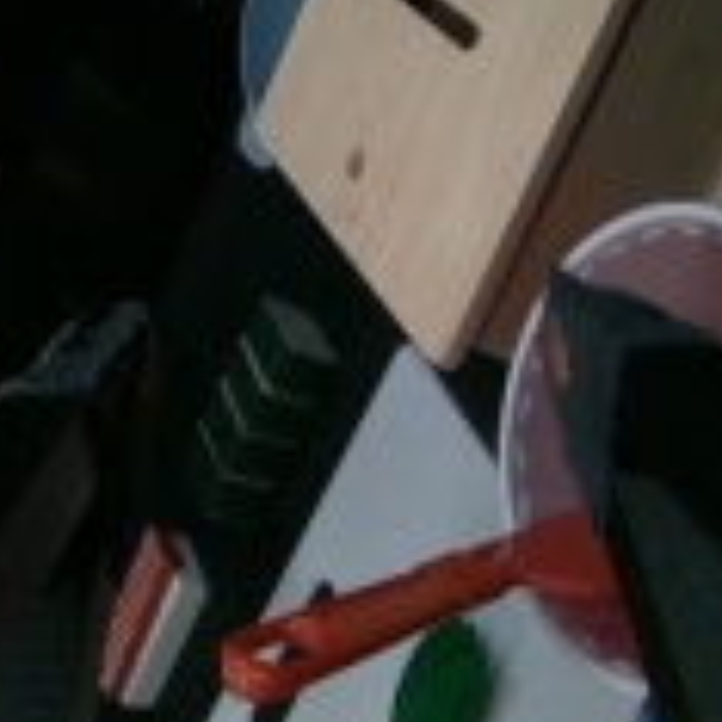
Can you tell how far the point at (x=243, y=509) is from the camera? 0.54 m.
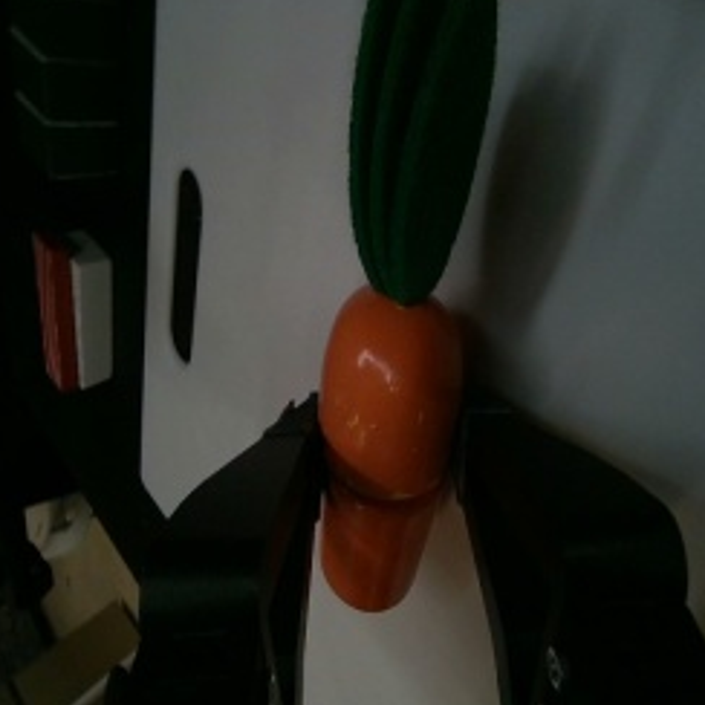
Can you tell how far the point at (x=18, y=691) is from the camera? 2.19 m.
